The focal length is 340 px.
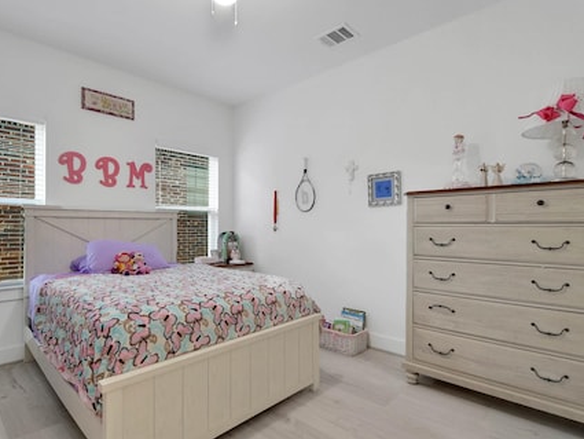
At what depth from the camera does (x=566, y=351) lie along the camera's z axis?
202 cm

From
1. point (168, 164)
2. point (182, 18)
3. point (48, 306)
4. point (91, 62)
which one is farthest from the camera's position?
point (168, 164)

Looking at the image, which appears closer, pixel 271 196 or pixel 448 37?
pixel 448 37

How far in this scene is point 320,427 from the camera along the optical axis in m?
1.95

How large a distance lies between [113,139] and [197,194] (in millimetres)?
1212

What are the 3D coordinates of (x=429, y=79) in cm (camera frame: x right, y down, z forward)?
(114, -119, 309)

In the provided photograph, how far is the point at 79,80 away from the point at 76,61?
0.18m

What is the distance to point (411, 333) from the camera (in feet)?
8.38

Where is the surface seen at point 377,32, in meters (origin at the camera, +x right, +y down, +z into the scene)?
(0.70, -1.59, 3.05)

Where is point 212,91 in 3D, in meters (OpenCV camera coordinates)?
(-1.00, -1.55, 4.10)

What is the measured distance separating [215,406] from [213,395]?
2.4 inches

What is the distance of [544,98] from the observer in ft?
8.42

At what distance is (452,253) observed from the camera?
2.40 meters

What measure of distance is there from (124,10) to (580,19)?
316 centimetres

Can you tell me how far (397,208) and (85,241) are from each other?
292 centimetres

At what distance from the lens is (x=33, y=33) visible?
2709mm

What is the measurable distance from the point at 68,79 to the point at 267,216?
2.52 meters

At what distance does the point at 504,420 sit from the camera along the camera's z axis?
84.3 inches

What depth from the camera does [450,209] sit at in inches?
95.5

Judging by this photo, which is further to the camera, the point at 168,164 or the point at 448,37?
the point at 168,164

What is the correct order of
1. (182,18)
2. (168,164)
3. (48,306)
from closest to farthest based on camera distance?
(48,306)
(182,18)
(168,164)

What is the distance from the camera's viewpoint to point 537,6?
8.65ft

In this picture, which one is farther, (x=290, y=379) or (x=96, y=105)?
(x=96, y=105)
